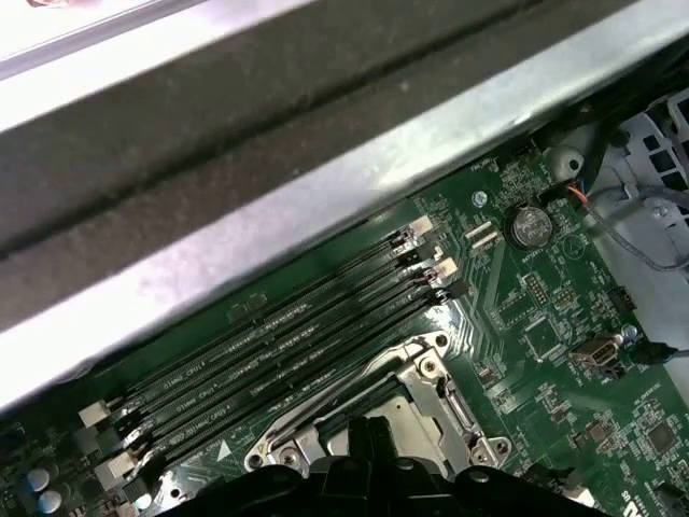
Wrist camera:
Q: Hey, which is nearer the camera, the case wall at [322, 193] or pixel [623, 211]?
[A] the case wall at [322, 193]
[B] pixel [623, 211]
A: [A]
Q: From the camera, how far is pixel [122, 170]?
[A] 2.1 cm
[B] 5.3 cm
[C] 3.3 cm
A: [C]
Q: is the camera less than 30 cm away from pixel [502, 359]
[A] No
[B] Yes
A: [B]
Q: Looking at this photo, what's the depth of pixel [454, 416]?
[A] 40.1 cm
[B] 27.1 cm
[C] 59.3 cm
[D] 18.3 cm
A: [D]
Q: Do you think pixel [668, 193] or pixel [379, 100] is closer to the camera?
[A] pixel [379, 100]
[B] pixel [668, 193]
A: [A]
